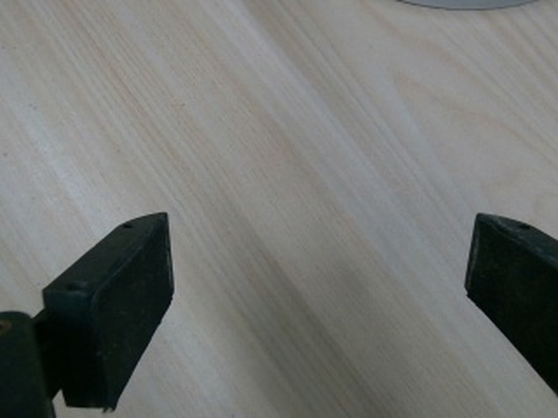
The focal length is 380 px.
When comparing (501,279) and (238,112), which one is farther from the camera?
(238,112)

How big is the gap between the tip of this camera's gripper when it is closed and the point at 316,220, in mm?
32

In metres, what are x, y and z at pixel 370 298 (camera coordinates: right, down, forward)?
(0.034, 0.033, 0.139)

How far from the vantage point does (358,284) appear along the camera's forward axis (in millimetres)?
140

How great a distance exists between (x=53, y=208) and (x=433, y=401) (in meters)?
0.16

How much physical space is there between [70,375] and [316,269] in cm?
8.9

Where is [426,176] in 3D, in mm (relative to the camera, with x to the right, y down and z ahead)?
(58, -13, 148)

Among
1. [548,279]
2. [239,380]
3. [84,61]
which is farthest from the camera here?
[84,61]

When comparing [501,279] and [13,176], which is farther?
[13,176]

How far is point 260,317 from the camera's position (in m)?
0.14

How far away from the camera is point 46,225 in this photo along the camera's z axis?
142mm

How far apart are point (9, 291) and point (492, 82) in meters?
0.20

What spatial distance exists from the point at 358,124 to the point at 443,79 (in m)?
0.04

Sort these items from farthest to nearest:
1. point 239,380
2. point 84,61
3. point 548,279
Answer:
point 84,61 → point 239,380 → point 548,279

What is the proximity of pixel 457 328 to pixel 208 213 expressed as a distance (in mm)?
102

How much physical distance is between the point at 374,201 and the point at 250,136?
5.4cm

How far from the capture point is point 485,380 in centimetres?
13.5

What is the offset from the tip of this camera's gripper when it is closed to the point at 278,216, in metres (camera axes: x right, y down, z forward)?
(-0.012, -0.003, 0.032)

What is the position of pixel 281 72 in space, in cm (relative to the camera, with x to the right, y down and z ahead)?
(0.1, -5.6, 15.5)

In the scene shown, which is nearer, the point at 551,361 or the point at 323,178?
the point at 551,361

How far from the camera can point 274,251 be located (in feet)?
0.46

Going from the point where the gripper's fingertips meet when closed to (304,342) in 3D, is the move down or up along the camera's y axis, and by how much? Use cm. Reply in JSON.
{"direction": "down", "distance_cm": 4.2}

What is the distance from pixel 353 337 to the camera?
13.6 centimetres

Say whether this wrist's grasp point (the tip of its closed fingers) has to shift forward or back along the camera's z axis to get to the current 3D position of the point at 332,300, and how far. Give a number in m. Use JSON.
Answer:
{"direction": "forward", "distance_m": 0.027}

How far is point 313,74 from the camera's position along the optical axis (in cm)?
15.5

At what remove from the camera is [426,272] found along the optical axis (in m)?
0.14

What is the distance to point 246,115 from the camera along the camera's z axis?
5.94 inches
